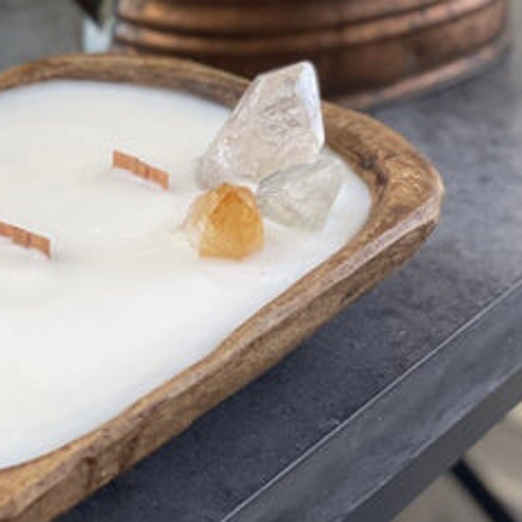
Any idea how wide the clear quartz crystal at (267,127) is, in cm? about 2.7 cm
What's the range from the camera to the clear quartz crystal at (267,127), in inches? about 32.2 in
